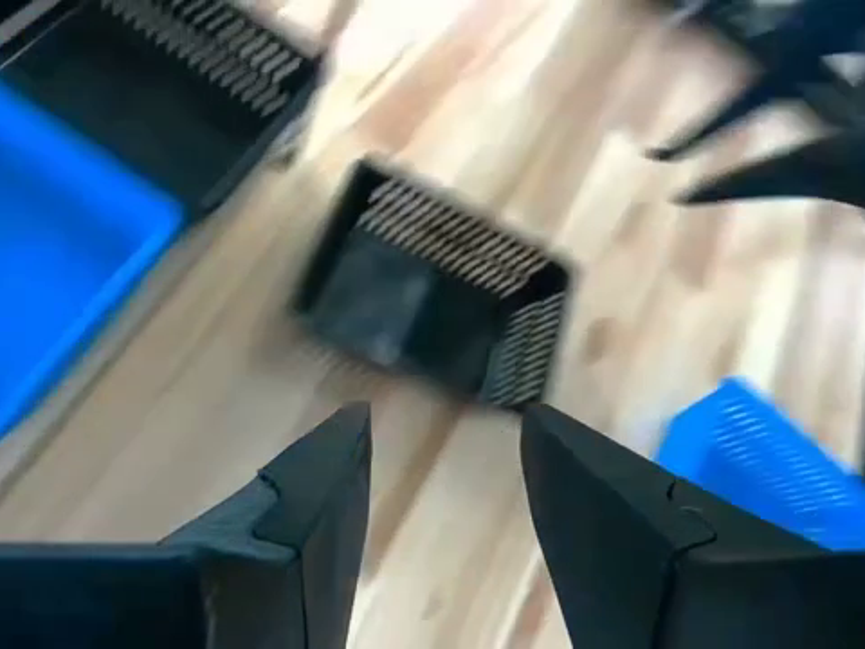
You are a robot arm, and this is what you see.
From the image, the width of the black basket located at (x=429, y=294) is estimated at 10.9 cm.
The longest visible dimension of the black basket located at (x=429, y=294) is 15.9 cm.
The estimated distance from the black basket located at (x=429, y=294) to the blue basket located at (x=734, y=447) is 25.1 cm.
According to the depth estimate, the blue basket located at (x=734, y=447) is 42.4 cm from the camera.
